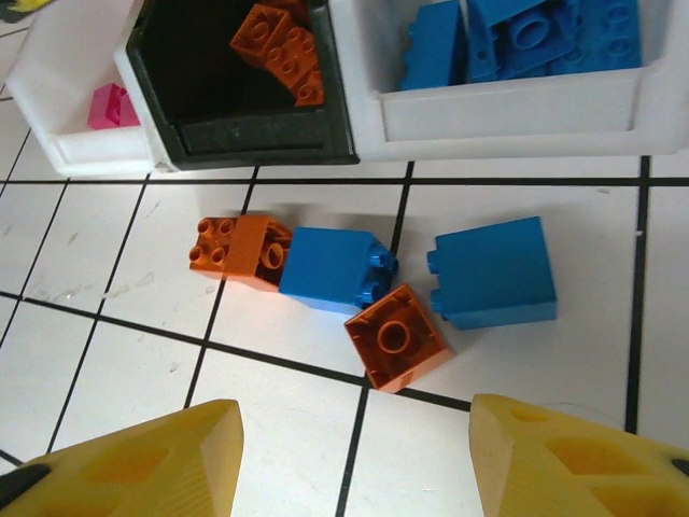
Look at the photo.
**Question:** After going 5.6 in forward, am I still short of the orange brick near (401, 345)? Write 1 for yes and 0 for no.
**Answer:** 0

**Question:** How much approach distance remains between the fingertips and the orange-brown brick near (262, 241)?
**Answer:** 5 in

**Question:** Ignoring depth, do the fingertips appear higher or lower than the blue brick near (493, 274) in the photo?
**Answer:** lower

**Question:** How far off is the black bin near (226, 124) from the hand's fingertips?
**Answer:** 7 in

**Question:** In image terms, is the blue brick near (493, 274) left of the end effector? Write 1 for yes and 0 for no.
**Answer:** 0

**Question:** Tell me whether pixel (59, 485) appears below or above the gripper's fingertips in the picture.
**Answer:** below

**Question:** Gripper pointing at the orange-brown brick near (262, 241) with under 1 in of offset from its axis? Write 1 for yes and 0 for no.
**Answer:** 0

